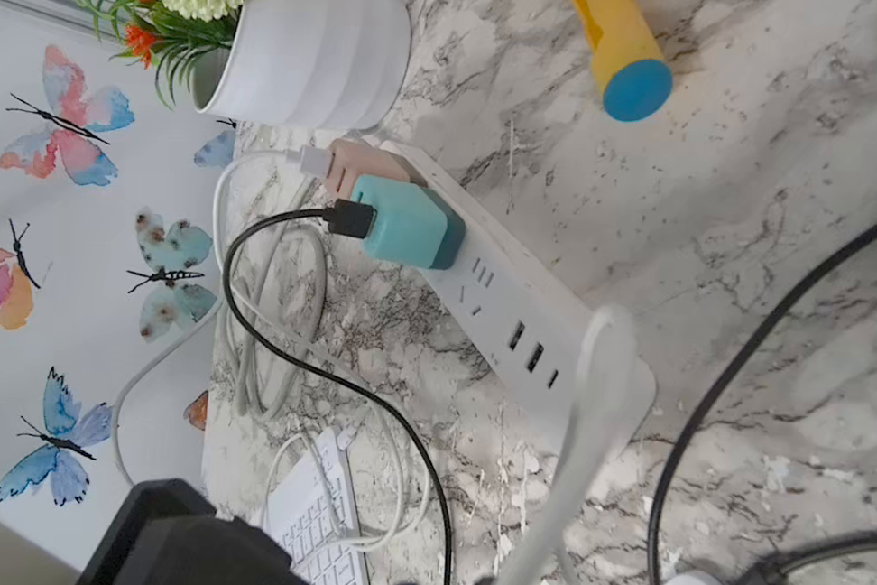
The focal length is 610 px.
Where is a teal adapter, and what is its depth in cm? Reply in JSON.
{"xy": [420, 227], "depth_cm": 28.0}
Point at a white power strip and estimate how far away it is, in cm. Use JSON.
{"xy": [515, 307], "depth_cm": 25.7}
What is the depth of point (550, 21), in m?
0.301
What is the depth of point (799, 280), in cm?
19.0
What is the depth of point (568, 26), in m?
0.290
